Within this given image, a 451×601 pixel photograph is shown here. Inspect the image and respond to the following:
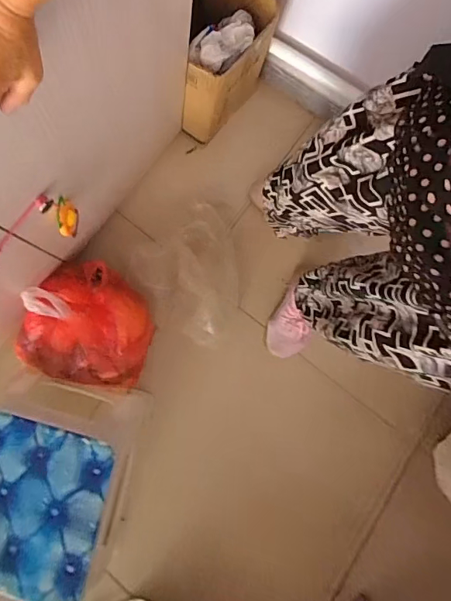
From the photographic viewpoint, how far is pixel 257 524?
4.187 ft

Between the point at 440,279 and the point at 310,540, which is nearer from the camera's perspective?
the point at 440,279

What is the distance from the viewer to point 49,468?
0.76 meters

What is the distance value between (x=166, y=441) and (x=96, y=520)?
0.44 meters

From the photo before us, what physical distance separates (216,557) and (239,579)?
60mm

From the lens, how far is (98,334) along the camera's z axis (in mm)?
880

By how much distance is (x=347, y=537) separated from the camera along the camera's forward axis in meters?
1.38

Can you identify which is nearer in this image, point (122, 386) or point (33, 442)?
point (33, 442)

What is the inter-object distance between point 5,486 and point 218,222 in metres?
0.67

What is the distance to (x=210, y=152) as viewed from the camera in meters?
1.29

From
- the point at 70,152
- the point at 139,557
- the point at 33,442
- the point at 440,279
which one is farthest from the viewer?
the point at 139,557

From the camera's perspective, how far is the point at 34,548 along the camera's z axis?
0.77 metres

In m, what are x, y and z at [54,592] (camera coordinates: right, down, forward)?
(-0.265, 0.409, 0.765)

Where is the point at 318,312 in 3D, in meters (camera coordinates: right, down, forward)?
(0.166, 0.002, 0.907)

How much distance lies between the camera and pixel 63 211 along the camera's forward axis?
67.4 cm

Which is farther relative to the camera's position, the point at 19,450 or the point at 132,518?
the point at 132,518

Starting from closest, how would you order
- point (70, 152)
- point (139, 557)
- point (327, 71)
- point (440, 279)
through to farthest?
point (440, 279), point (70, 152), point (327, 71), point (139, 557)

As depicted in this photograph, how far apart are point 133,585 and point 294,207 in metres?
0.85

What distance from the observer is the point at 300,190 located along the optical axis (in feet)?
1.98

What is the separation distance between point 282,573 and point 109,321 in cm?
74.5

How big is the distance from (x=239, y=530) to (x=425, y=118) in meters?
1.11

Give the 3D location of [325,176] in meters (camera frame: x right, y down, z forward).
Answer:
(0.121, -0.160, 0.549)

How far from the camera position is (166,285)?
1029 mm
